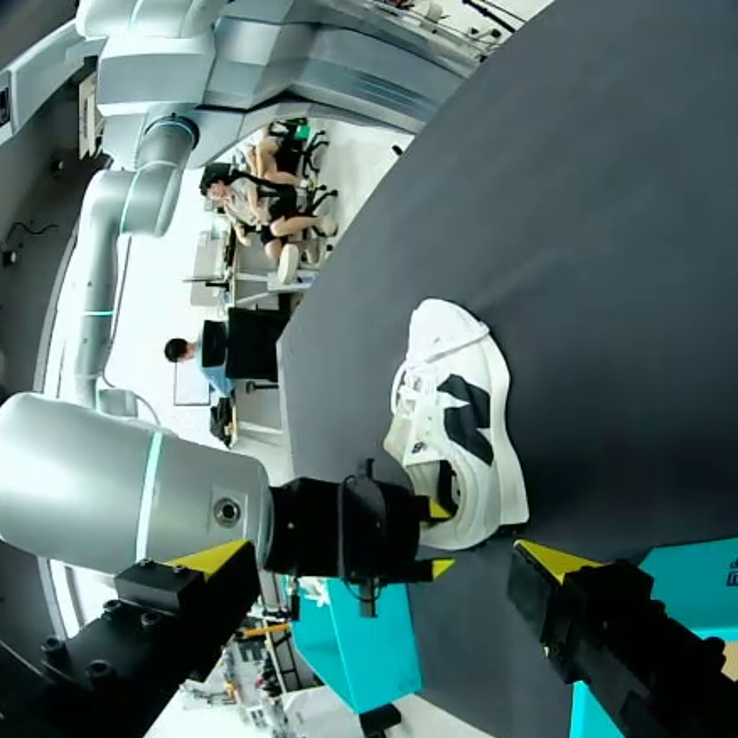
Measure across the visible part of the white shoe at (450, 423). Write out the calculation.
True size ≈ 12.4 cm
Endpoints: (389, 432), (504, 416)
Apparent size = √((504 − 389)² + (432 − 416)²) = 116 px
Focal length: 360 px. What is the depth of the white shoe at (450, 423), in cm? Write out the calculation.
Depth = focal length × true size / apparent size = 360 × 12.4 / 116 = 38.5 cm
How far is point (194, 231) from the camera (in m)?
3.382
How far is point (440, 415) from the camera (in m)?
0.347
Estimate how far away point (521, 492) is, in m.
0.348
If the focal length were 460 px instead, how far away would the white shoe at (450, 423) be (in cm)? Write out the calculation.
Depth = focal length × true size / apparent size = 460 × 12.4 / 116 = 49.2 cm
